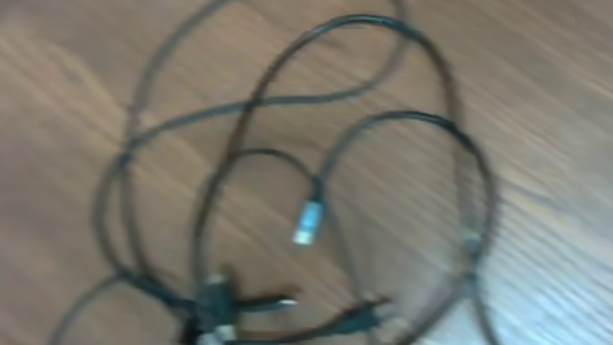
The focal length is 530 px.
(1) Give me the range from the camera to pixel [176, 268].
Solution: 14.3 inches
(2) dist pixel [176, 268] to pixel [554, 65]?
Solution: 11.5 inches
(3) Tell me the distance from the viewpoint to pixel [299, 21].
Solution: 15.2 inches
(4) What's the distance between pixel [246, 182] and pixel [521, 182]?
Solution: 7.4 inches
